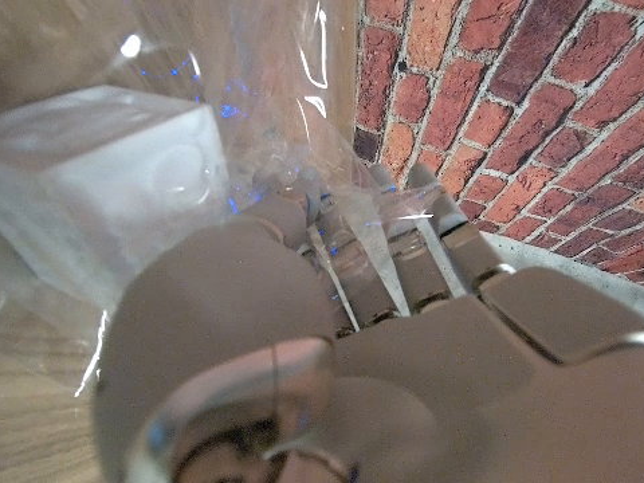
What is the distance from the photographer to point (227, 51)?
19.5 centimetres

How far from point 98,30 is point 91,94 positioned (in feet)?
0.08

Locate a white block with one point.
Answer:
[90, 175]

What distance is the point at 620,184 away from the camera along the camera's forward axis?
0.49 meters

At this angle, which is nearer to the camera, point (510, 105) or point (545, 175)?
point (510, 105)

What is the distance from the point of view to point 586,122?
420mm

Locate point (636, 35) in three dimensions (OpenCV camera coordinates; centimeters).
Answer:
(36.8, -22.1, 31.7)

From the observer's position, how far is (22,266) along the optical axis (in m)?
0.12

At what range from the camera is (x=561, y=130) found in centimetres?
44.8

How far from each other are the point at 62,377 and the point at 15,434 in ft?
0.07

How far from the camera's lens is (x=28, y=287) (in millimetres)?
128

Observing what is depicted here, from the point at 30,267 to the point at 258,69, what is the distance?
0.18 m

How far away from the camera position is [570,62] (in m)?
0.36

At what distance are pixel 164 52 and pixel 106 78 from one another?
33 millimetres

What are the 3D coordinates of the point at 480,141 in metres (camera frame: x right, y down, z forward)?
(0.296, -0.170, 0.527)

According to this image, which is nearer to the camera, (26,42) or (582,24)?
(26,42)

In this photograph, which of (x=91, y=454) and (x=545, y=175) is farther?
(x=545, y=175)

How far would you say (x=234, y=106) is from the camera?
8.31 inches
